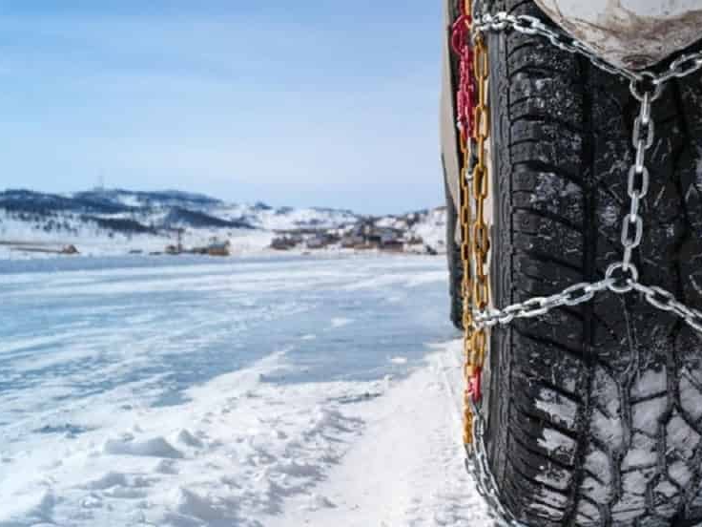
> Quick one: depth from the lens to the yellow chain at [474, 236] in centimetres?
The camera is separated from the yellow chain at [474, 236] by 79.9 cm.
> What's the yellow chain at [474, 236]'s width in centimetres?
The breadth of the yellow chain at [474, 236] is about 2.5 cm.
